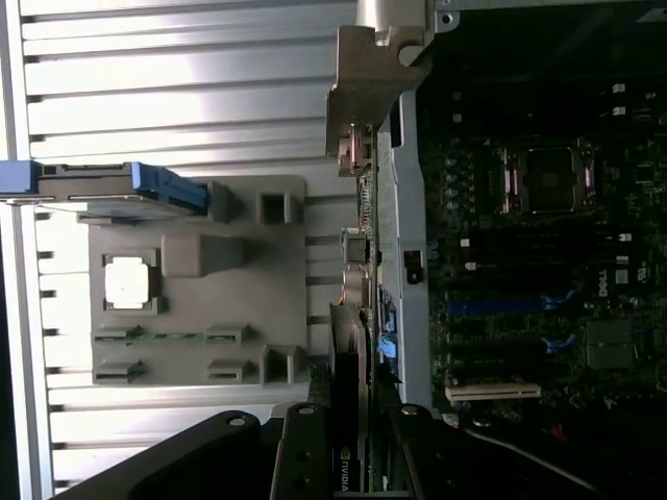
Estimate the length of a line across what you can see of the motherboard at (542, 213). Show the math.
True size ≈ 30.4 cm
Edges: (542, 83), (542, 404)
Size in pixels = 404 − 83 = 321 px
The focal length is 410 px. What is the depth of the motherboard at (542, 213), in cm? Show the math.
Distance from the camera = focal length × true size ÷ size in pixels = 410 × 30.4 ÷ 321 = 38.8 cm
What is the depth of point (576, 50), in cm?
32.3
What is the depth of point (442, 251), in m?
0.39
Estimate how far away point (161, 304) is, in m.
0.41
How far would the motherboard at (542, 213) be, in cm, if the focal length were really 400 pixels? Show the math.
Distance from the camera = focal length × true size ÷ size in pixels = 400 × 30.4 ÷ 321 = 37.9 cm
